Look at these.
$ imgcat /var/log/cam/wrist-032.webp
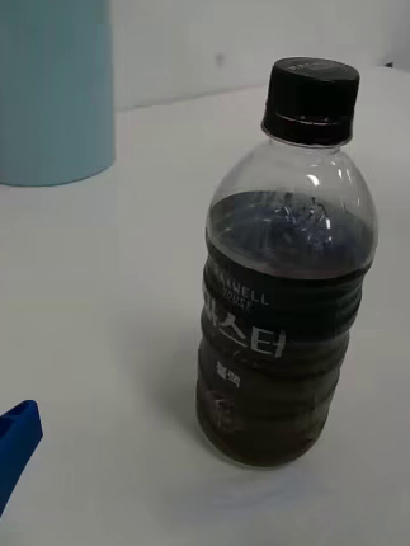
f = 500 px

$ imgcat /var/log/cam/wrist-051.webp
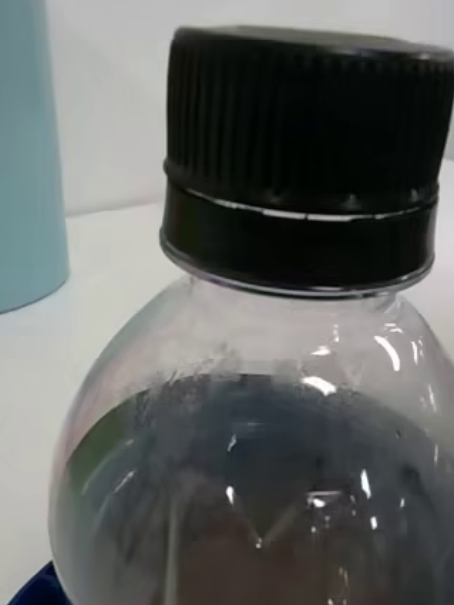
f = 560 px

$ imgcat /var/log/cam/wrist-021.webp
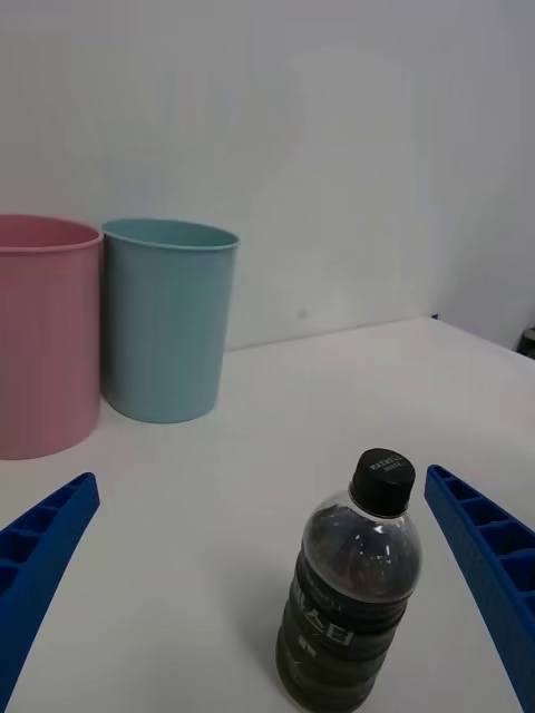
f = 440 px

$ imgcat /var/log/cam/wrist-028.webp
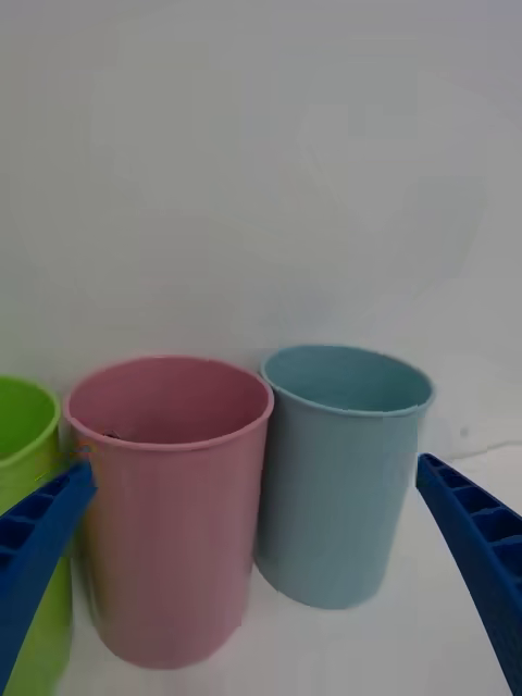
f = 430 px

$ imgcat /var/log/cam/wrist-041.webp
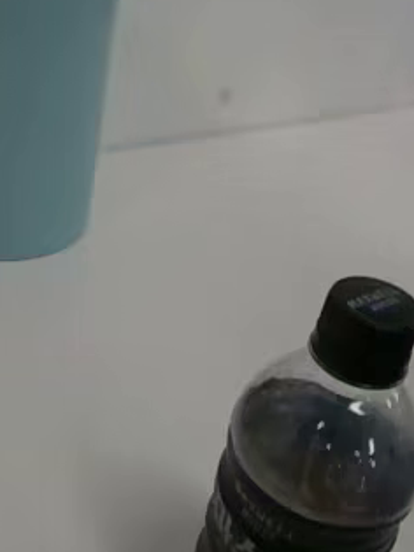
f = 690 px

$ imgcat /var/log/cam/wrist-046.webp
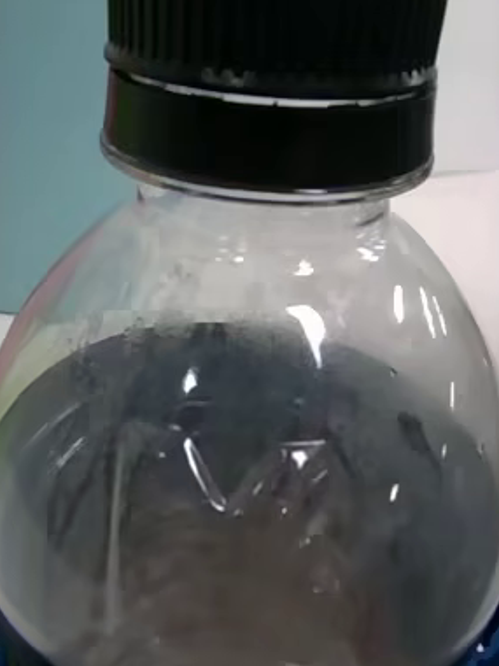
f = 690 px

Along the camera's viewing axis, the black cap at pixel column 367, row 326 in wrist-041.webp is 0.206 m out.
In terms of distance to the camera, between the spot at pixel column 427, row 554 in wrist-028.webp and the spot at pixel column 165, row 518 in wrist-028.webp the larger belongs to the spot at pixel column 427, row 554 in wrist-028.webp.
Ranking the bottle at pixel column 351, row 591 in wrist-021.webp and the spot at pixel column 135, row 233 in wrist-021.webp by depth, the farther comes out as the spot at pixel column 135, row 233 in wrist-021.webp.
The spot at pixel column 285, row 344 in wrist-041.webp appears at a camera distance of 0.492 m.
